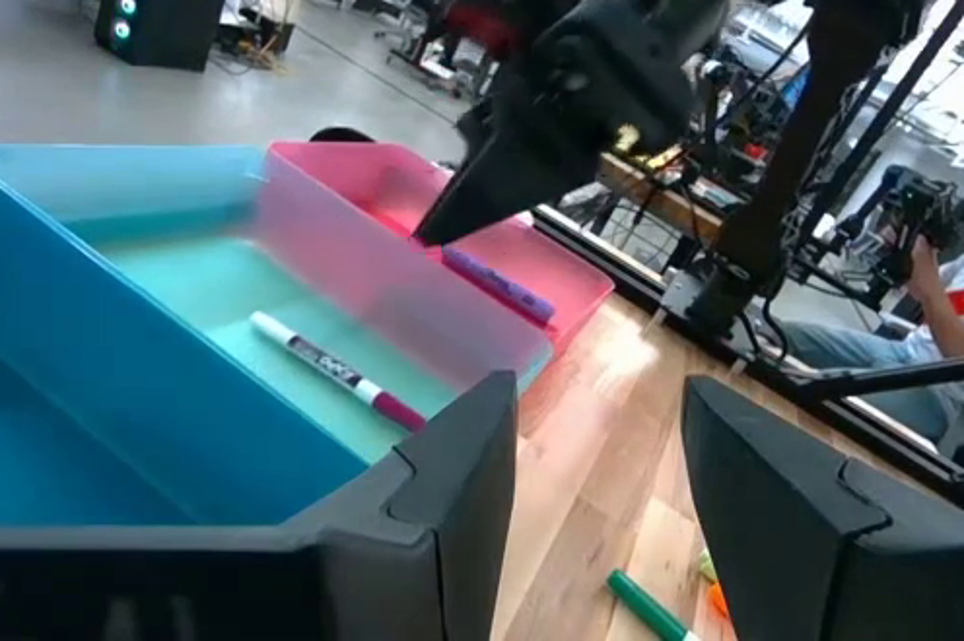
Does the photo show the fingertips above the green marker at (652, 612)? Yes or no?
Yes.
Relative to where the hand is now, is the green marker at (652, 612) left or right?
Relative to the end effector, the green marker at (652, 612) falls on the right.
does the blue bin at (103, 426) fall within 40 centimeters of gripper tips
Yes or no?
yes
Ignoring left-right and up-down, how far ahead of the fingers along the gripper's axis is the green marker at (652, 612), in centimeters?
Looking down the gripper's axis, the fingertips are behind the green marker at (652, 612) by 15.0 centimeters.
